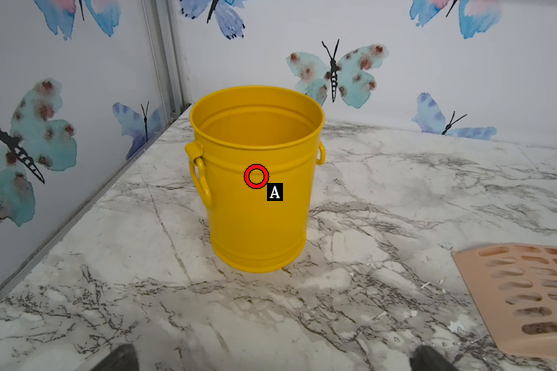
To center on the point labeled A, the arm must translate left.
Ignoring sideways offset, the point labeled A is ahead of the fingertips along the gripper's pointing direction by 105 mm.
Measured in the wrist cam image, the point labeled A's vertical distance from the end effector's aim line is 17 mm up.
